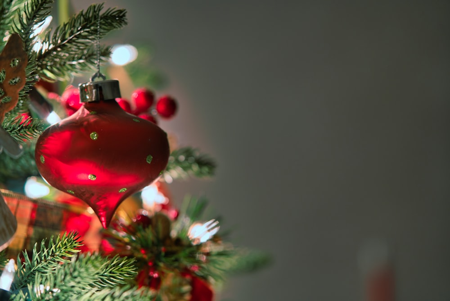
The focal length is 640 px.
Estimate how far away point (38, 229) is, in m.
0.36
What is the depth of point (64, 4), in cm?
50.6
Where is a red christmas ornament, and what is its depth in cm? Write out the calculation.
Position in the image: (101, 152)
Edges: (35, 157), (167, 145)
Size in the image = sqrt((167 - 35)**2 + (157 - 145)**2) = 133 px
Real size ~ 6.5 cm
Distance = focal length * real size / size in the image = 640 * 6.5 / 133 = 31.3 cm
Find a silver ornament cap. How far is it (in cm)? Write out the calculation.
Position in the image: (99, 90)
Edges: (79, 93), (119, 88)
Size in the image = sqrt((119 - 79)**2 + (93 - 88)**2) = 40 px
Real size ~ 2.1 cm
Distance = focal length * real size / size in the image = 640 * 2.1 / 40 = 33.6 cm
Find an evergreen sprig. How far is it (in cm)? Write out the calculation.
Position in the image: (76, 42)
Edges: (38, 73), (119, 9)
Size in the image = sqrt((119 - 38)**2 + (73 - 9)**2) = 103 px
Real size ~ 5.6 cm
Distance = focal length * real size / size in the image = 640 * 5.6 / 103 = 34.8 cm
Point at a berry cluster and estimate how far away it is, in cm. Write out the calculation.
Position in the image: (129, 107)
Edges: (61, 98), (176, 107)
Size in the image = sqrt((176 - 61)**2 + (107 - 98)**2) = 115 px
Real size ~ 7.8 cm
Distance = focal length * real size / size in the image = 640 * 7.8 / 115 = 43.4 cm
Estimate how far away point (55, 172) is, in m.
0.31
